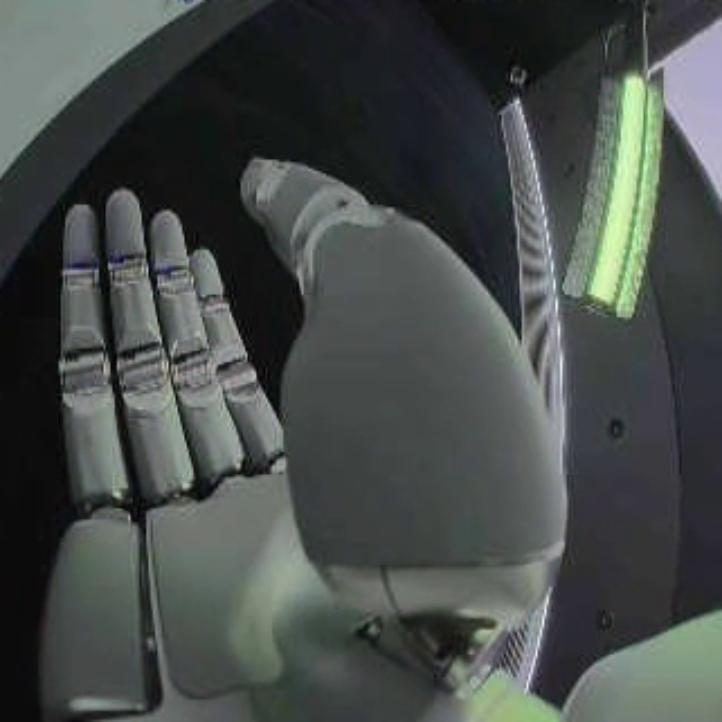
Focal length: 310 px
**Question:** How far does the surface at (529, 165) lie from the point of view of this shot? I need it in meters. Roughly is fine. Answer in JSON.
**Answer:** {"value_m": 2.3}

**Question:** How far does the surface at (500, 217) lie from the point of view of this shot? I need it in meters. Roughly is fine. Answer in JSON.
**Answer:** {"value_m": 2.1}

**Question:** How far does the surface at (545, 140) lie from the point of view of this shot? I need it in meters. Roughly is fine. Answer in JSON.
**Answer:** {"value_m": 2.2}

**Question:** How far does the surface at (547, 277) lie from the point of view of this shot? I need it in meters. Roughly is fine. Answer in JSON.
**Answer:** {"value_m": 2.1}

